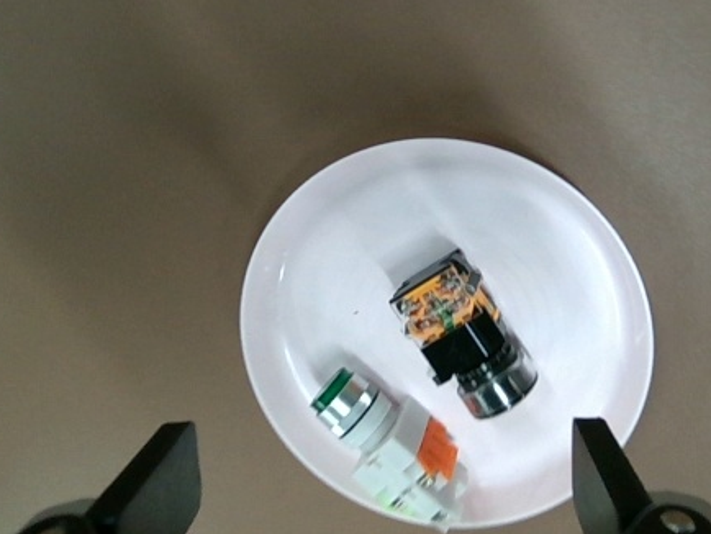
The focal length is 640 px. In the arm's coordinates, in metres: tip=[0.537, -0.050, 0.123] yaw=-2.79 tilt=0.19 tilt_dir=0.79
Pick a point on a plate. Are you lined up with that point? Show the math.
Plate: pixel (402, 203)
Where the gripper would land: (442, 292)
Gap right in the image ≈ -0.020 m
Gap up in the image ≈ 0.034 m
Image right, in the arm's axes = (cos(yaw), sin(yaw)) = (cos(-2.79), sin(-2.79)) = (-0.939, -0.344)
Image up, in the arm's axes = (-sin(yaw), cos(yaw)) = (0.344, -0.939)
Move = gap right × image right + gap up × image up = -0.020 × (-0.939, -0.344) + 0.034 × (0.344, -0.939) = (0.030, -0.025) m
New position = tip + move = (0.537, -0.050) + (0.030, -0.025) = (0.567, -0.075) m
Distance to move = √(0.030² + (-0.025)²) = 0.039 m
Lined up (within 0.02 m)? 0.039 ≥ 0.02, so no
